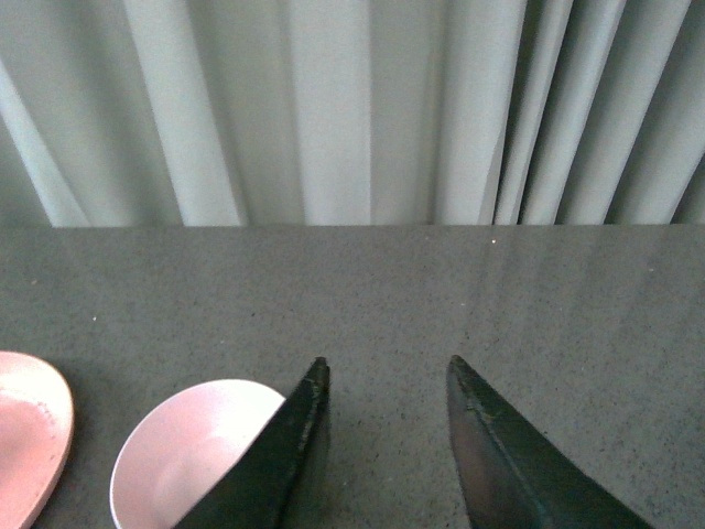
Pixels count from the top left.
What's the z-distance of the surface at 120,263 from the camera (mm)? 553 mm
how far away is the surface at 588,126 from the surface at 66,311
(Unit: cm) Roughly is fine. 63 cm
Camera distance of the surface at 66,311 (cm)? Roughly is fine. 48 cm
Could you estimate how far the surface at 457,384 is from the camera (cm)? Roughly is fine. 9 cm
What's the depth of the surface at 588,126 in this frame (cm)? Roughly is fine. 52 cm
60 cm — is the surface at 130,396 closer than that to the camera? yes
